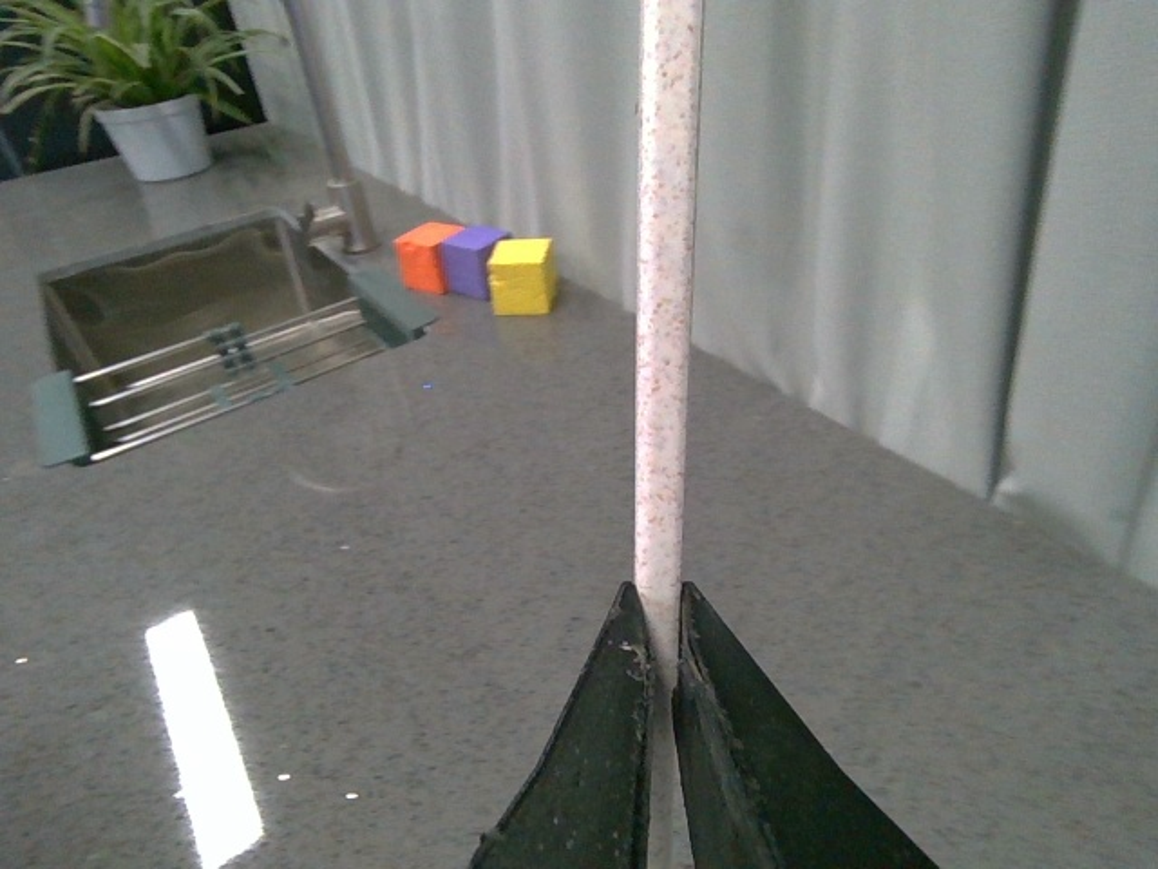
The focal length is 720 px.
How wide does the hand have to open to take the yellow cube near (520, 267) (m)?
~0.072m
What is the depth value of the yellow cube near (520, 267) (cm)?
~76.3cm
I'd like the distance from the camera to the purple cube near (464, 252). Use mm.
~813mm
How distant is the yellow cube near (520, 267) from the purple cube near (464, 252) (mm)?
~89mm
